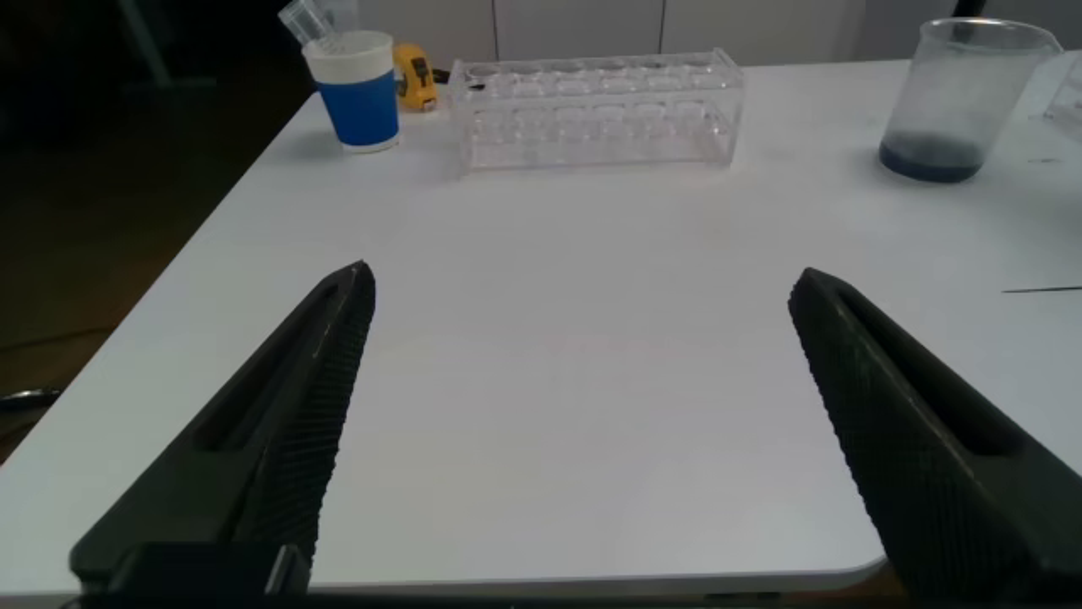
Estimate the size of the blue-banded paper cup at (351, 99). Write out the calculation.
Actual size ≈ 10.6 cm
Edge pixels: (346, 33), (356, 151)
Apparent size = √((356 − 346)² + (151 − 33)²) = 118 px
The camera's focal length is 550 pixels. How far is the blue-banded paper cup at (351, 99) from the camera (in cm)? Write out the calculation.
Depth = focal length × actual size / apparent size = 550 × 10.6 / 118 = 49.4 cm
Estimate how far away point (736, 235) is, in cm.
38.3
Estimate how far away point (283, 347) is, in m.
0.089
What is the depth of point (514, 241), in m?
0.390
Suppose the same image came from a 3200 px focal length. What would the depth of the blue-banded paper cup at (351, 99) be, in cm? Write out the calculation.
Depth = focal length × actual size / apparent size = 3200 × 10.6 / 118 = 287.5 cm
